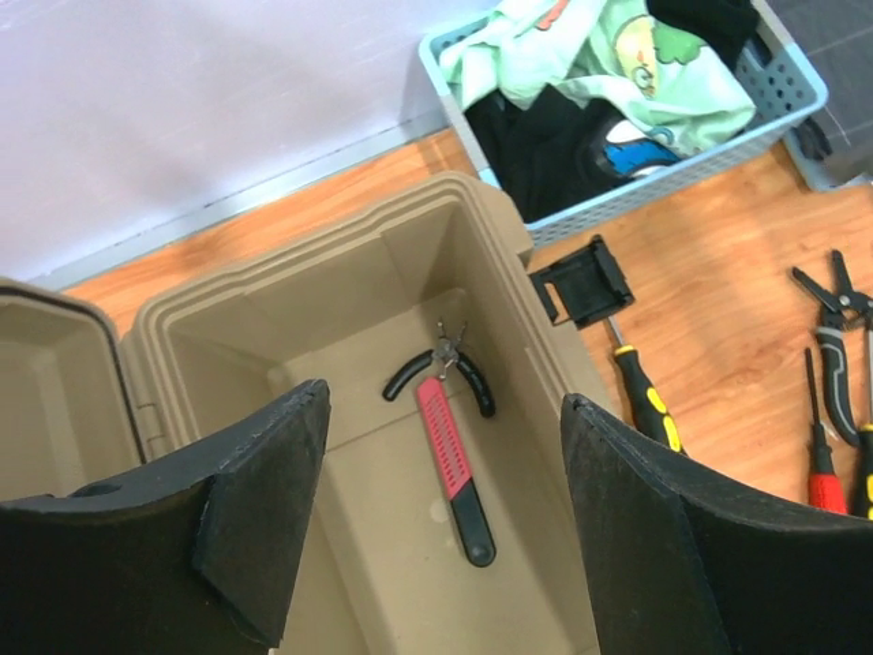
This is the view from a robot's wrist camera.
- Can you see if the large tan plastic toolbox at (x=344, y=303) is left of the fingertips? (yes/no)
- Yes.
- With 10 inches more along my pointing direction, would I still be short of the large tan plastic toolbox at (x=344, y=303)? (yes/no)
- No.
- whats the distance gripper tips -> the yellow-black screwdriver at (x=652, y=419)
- 13 inches.
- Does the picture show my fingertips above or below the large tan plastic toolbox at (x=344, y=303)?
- Below.
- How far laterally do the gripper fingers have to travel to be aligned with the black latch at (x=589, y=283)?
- Right: 4 inches.
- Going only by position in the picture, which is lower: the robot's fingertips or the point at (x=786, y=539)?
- The point at (x=786, y=539).
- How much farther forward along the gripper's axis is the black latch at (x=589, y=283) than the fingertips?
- 7 inches.
